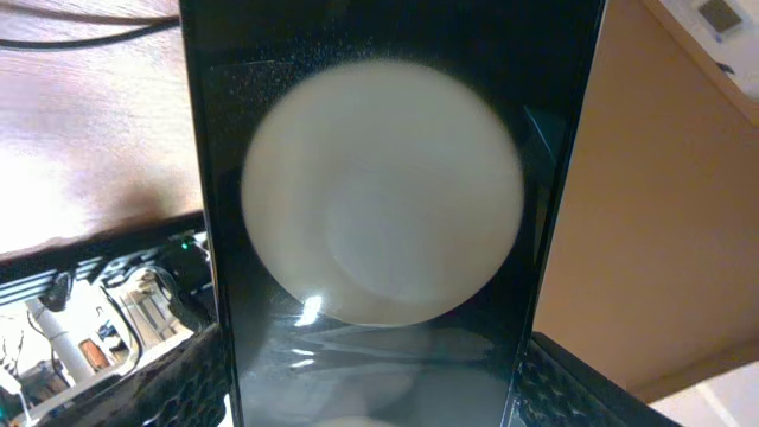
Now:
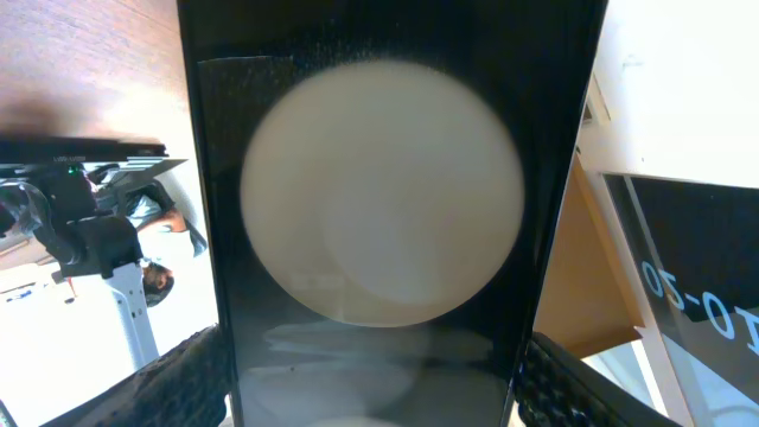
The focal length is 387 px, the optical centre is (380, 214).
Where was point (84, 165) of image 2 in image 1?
[195, 237]
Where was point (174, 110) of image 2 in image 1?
hidden
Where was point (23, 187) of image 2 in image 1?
[154, 270]
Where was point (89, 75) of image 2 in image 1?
[167, 156]
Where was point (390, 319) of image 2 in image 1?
moved
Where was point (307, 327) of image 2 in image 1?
moved
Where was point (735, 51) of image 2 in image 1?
out of view
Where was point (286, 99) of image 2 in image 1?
moved
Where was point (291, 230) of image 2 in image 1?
moved
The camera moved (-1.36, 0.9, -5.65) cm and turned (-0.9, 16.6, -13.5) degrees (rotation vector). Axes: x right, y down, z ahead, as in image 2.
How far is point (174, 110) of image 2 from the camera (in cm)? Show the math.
Same point in image 1: hidden, so can't triangulate
Depth by eye: about 52.9 cm
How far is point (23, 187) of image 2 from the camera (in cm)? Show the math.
Same point in image 1: (154, 270)
Lens distortion: small
Corrected for the turn = (154, 270) rotated by (0.9, -16.6, 13.5) degrees = (-41, 194)
Shift in x = -41 - 23 = -64 px
Pixels from centre = -41 - 380 = -421 px
Depth = (focal length * move right - pixels from centre * move ahead) / shift = (387 * (-1.36) - (-421) * (-5.65)) / (-64) = (-526.32 - 2378.65) / (-64) = -2904.97 / (-64) = 45.4 cm
